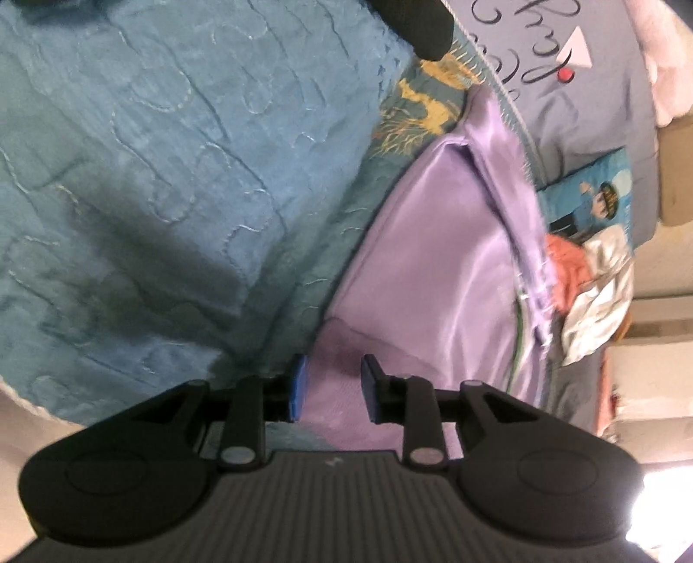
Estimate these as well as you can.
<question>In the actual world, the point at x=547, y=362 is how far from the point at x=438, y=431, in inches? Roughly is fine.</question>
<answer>Looks like 29 in.</answer>
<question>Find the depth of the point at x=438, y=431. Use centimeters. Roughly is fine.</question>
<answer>Around 7 cm.</answer>
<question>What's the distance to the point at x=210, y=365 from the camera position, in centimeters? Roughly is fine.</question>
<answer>Roughly 15 cm.</answer>
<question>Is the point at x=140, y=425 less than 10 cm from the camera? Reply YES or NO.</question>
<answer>YES</answer>
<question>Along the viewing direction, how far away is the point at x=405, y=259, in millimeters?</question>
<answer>Roughly 217 mm.</answer>
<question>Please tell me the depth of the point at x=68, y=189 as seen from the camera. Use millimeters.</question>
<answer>Its depth is about 79 mm.</answer>
